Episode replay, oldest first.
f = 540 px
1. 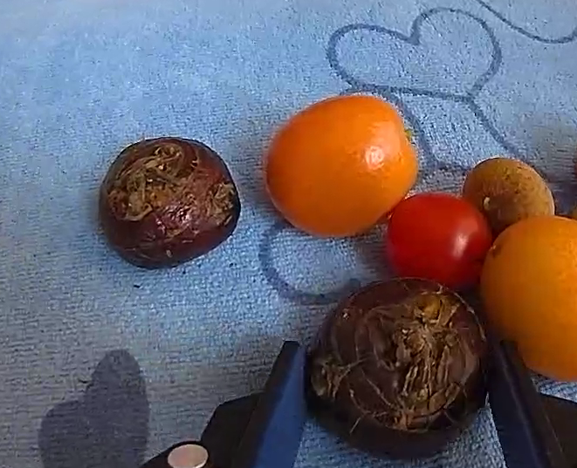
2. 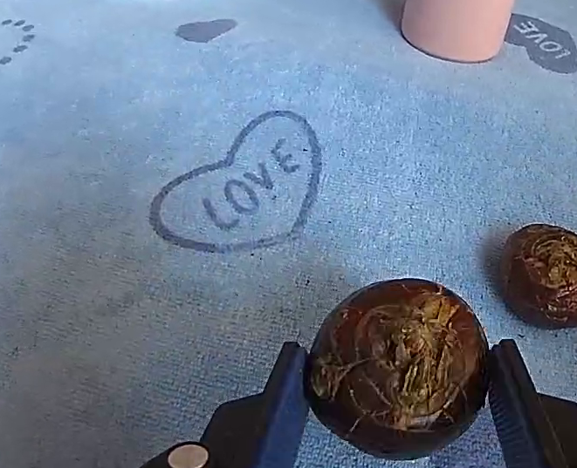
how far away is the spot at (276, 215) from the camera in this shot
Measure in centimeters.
Roughly 19.7 cm
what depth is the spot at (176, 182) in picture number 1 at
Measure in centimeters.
Roughly 13.9 cm
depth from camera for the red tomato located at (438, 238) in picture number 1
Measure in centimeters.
Roughly 12.7 cm
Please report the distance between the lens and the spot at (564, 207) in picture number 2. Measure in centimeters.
Roughly 20.5 cm
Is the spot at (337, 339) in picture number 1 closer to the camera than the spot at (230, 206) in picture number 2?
Yep
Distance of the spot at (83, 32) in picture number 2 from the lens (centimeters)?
Roughly 28.0 cm
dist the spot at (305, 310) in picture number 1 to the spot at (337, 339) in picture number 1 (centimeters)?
Roughly 2.5 cm
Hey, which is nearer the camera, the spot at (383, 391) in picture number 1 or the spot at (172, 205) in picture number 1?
The spot at (383, 391) in picture number 1
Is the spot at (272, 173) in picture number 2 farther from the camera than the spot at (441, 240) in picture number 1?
Yep
